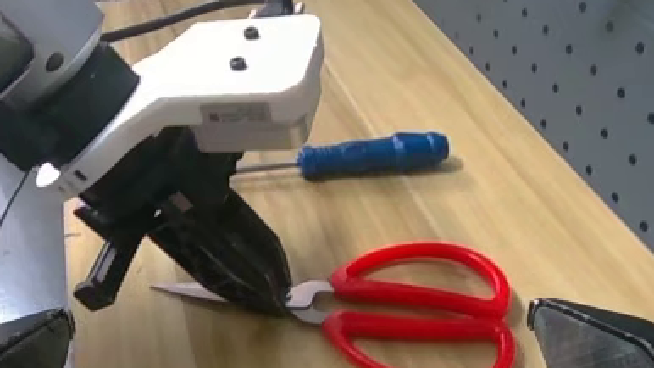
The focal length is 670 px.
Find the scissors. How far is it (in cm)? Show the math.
Location: (478, 323)
Endpoints: (305, 323), (505, 323)
Apparent size = 505 - 305 = 200 px
Real size ≈ 8.8 cm
Depth = focal length × real size / apparent size = 670 × 8.8 / 200 = 29.5 cm
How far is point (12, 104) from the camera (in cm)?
22.6
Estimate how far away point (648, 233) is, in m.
0.330
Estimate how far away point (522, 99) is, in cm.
42.1
